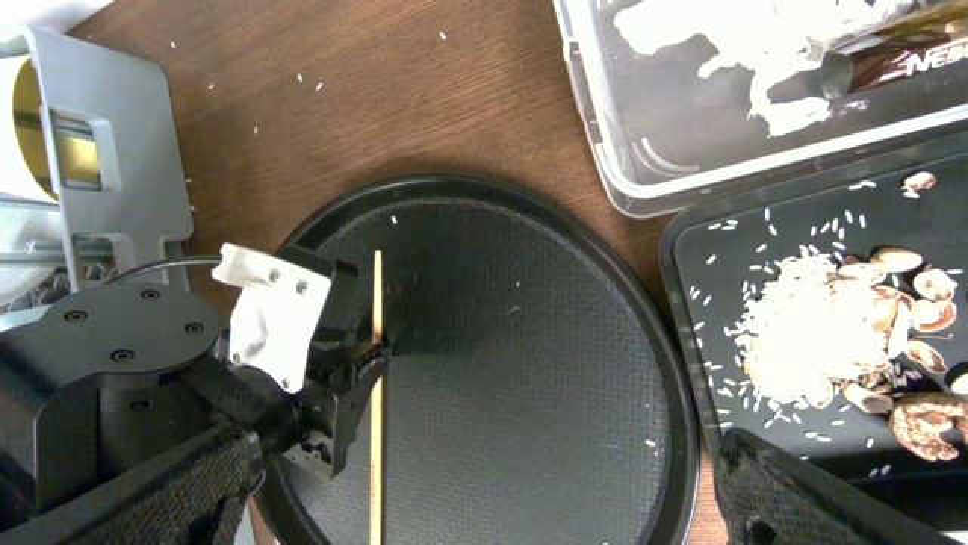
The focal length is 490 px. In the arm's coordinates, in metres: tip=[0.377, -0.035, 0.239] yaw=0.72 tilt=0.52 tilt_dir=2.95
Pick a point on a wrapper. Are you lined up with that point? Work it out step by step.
Wrapper: at (893, 68)
Where the gripper would land: (604, 317)
Error right in the image ≈ 0.144 m
Error up in the image ≈ 0.135 m
Image right, in the arm's axes = (cos(yaw), sin(yaw)) = (cos(0.72), sin(0.72)) = (0.752, 0.659)
Image up, in the arm's axes = (-sin(yaw), cos(yaw)) = (-0.659, 0.752)
Move = error right * image right + error up * image up = 0.144 * (0.752, 0.659) + 0.135 * (-0.659, 0.752) = (0.019, 0.196) m
New position = tip + move = (0.377, -0.035) + (0.019, 0.196) = (0.396, 0.161) m
Length of the move = sqrt(0.019^2 + 0.196^2) = 0.197 m
Lined up (within 0.02 m)? 0.197 >= 0.02, so no
